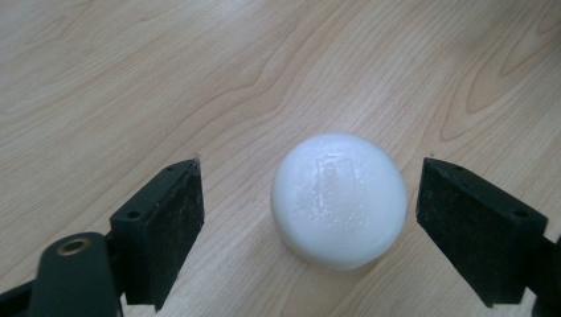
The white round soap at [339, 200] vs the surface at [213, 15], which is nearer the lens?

The white round soap at [339, 200].

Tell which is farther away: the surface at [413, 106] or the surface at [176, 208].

The surface at [413, 106].

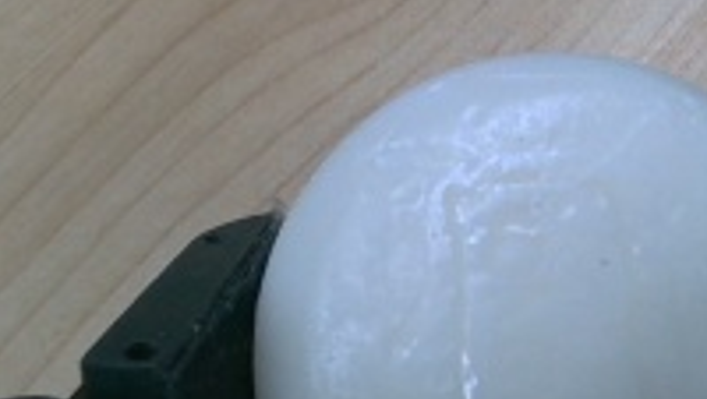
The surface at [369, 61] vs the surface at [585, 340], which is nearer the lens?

The surface at [585, 340].

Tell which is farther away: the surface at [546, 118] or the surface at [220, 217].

The surface at [220, 217].

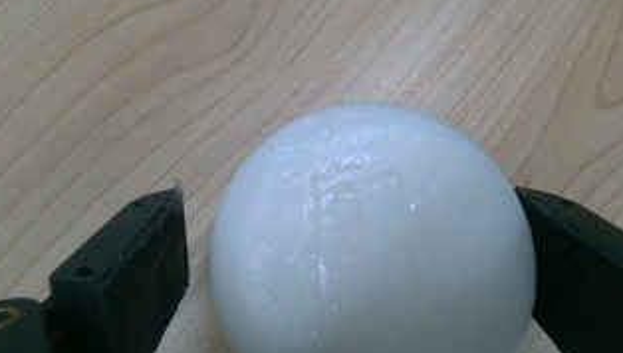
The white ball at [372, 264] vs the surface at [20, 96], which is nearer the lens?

The white ball at [372, 264].

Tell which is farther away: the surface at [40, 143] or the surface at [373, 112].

The surface at [40, 143].

